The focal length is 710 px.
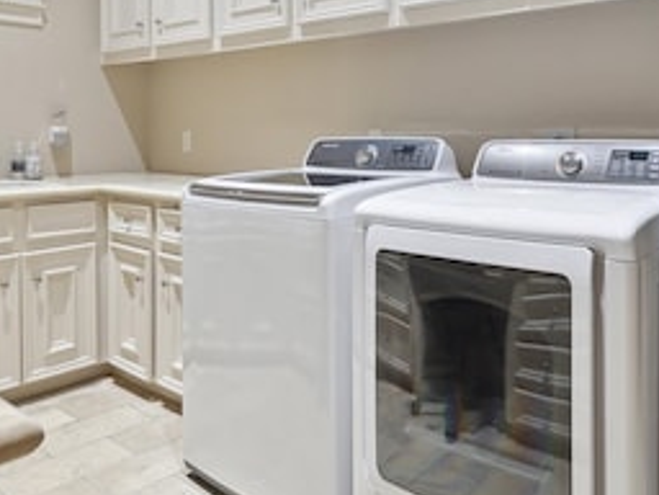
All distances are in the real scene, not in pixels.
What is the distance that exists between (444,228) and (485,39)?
1.10 metres

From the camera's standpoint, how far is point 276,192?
2059mm

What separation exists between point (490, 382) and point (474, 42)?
4.37 feet

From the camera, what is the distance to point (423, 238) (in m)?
1.68

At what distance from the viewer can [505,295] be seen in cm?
158

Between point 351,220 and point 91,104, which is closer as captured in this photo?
point 351,220

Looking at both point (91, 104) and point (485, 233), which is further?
point (91, 104)

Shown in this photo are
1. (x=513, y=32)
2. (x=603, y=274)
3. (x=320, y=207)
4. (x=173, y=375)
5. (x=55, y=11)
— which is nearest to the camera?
(x=603, y=274)

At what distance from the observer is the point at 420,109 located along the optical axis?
2.68m

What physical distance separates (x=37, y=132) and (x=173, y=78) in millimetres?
754

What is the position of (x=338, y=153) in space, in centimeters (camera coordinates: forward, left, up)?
(269, -4, 37)

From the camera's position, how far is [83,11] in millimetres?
3627

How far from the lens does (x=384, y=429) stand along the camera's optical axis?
6.14ft

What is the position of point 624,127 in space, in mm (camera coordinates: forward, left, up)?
(2148, -920, 381)

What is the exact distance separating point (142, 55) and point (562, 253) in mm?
2600

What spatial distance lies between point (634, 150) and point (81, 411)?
94.5 inches

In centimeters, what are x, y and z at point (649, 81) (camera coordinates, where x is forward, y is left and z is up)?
(207, -97, 51)

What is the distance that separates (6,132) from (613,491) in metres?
3.08

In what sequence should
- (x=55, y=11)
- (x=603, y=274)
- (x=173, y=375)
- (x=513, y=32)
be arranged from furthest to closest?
(x=55, y=11), (x=173, y=375), (x=513, y=32), (x=603, y=274)

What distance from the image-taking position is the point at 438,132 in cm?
263

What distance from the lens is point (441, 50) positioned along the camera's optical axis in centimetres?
258

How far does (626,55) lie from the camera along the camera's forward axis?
6.92ft

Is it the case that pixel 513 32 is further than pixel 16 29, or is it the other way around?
pixel 16 29
